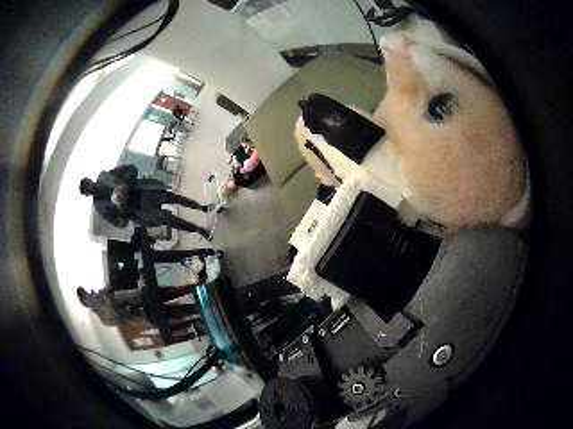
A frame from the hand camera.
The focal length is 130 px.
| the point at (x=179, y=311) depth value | 1.067 metres |
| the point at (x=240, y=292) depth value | 0.733 metres |
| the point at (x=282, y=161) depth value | 0.548 metres |
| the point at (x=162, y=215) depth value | 1.255 metres |
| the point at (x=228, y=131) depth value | 2.040 metres |
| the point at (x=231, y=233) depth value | 1.432 metres |
